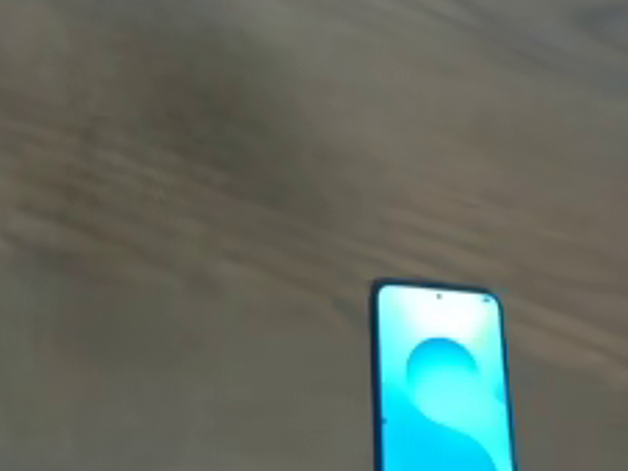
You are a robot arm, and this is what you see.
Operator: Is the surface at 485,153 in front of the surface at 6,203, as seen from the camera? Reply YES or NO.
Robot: NO
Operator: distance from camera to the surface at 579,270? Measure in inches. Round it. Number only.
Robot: 22
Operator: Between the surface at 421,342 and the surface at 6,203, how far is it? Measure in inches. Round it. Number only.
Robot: 9
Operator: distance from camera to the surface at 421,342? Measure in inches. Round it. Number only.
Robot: 19
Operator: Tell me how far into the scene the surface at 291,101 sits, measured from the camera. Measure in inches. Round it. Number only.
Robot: 21
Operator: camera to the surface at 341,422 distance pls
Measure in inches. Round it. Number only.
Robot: 18
